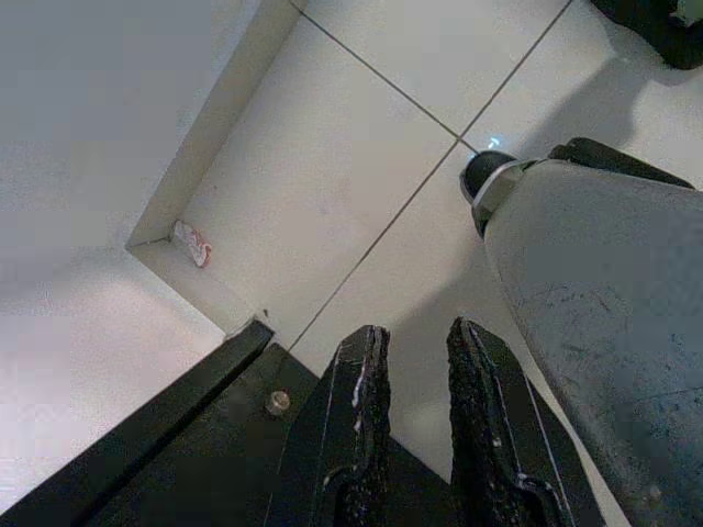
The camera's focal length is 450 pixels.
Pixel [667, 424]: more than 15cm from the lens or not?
no
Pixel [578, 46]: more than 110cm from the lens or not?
no
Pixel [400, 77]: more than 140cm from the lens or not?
no
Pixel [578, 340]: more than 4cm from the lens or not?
yes
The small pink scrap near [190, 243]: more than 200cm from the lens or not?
no
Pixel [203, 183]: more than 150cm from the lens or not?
no
